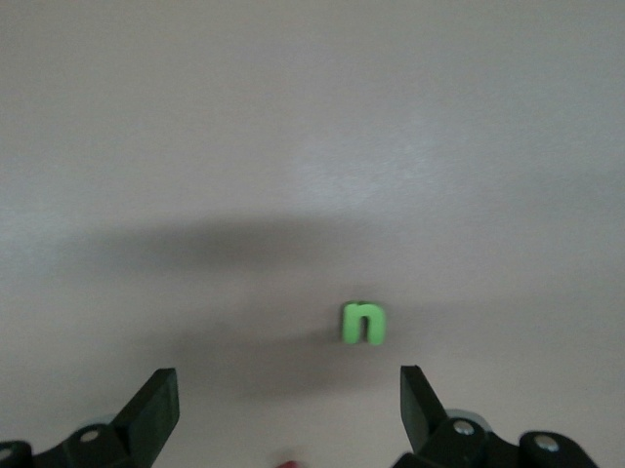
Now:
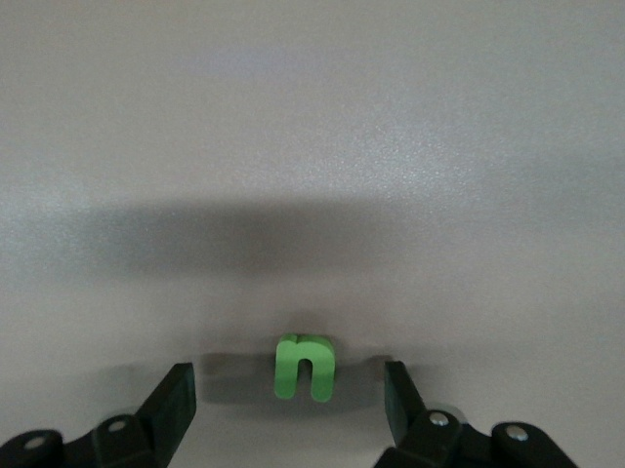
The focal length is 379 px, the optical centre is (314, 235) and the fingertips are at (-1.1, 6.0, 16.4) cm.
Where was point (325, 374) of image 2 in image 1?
[379, 326]
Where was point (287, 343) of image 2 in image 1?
[352, 305]
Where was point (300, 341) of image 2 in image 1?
[361, 304]
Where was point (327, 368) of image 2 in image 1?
[380, 322]
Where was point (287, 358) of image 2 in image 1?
[352, 315]
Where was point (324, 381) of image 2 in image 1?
[378, 330]
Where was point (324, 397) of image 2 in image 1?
[378, 341]
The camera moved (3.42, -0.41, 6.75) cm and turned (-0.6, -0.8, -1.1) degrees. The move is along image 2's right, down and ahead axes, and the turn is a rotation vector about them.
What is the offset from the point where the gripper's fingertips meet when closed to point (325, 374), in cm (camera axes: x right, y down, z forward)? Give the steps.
Same point in image 1: (379, 326)
Lens distortion: small
Without the rotation = (379, 326) rotated by (0.6, 0.8, 1.1) degrees = (383, 323)
Parallax in x = 383 - 325 = 58 px
Pixels from centre = 383 - 314 = 69 px
Depth = (focal length * move right - pixels from centre * move ahead) / parallax = (379 * 3.42 - 69 * 6.75) / 58 = (1296.18 - 465.75) / 58 = 830.43 / 58 = 14.3 cm
Right of the camera = (x - centre x) * depth / focal length = (325 - 314) * 14.3 / 379 = 0.4 cm
Down from the camera = (y - centre y) * depth / focal length = (374 - 235) * 14.3 / 379 = 5.2 cm
Offset = (right, down, depth) - fingertips = (0.4, 5.2, 14.3) - (-1.1, 6.0, 16.4) = (1.5, -0.8, -2.1) cm
Between the fingers? yes
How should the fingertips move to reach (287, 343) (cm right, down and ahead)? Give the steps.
Same point in image 1: (352, 305)
Lens distortion: small
Without the rotation = (352, 305) rotated by (0.6, 0.8, 1.1) degrees = (356, 302)
Parallax in x = 356 - 287 = 69 px
Pixels from centre = 356 - 314 = 42 px
Depth = (focal length * move right - pixels from centre * move ahead) / parallax = (379 * 3.42 - 42 * 6.75) / 69 = (1296.18 - 283.5) / 69 = 1012.68 / 69 = 14.7 cm
Right of the camera = (x - centre x) * depth / focal length = (287 - 314) * 14.7 / 379 = -1.0 cm
Down from the camera = (y - centre y) * depth / focal length = (343 - 235) * 14.7 / 379 = 4.2 cm
Offset = (right, down, depth) - fingertips = (-1.0, 4.2, 14.7) - (-1.1, 6.0, 16.4) = (0.1, -1.8, -1.7) cm
Between the fingers? no
